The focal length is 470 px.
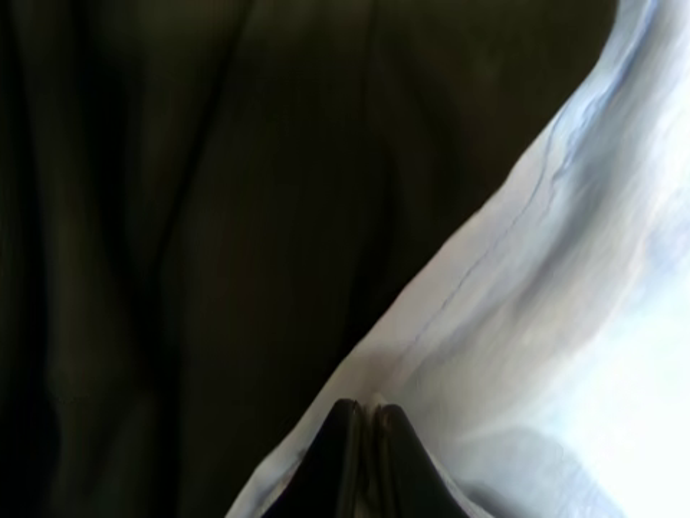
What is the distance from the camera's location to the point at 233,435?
0.107 meters

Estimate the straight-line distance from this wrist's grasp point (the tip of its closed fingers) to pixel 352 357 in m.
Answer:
0.017

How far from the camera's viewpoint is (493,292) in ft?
0.361

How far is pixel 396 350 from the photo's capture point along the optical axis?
0.358 feet

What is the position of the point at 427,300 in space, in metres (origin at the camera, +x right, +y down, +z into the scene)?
(0.019, 0.010, 0.108)

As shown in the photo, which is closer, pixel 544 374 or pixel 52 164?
pixel 52 164

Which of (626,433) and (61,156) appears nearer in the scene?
(61,156)

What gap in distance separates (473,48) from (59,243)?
9.5 centimetres

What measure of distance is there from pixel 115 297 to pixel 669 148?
130 millimetres

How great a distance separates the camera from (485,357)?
0.115 m

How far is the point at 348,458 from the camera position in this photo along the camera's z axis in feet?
0.229

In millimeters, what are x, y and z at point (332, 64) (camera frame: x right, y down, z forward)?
(-2, -42, 101)

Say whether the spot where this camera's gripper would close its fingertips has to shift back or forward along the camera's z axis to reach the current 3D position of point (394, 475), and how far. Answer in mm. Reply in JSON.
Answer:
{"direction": "back", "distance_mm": 31}

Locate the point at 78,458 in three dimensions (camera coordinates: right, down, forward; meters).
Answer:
(-0.058, 0.043, 0.104)

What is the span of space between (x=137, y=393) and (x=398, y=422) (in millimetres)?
58

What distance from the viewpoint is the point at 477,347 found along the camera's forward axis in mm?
114

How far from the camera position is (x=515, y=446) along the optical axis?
119 mm

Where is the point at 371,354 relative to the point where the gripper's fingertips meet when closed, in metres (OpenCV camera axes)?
(0.002, -0.012, 0.013)

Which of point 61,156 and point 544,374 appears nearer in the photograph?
point 61,156

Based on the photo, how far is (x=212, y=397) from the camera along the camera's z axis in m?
0.106

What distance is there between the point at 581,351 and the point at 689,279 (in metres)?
0.032

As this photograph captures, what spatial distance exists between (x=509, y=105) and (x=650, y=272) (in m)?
0.054

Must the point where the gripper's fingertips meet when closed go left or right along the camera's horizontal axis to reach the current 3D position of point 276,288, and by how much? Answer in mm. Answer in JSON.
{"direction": "left", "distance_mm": 19}

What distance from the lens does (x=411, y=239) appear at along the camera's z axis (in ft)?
0.344

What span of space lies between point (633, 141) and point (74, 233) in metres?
0.125
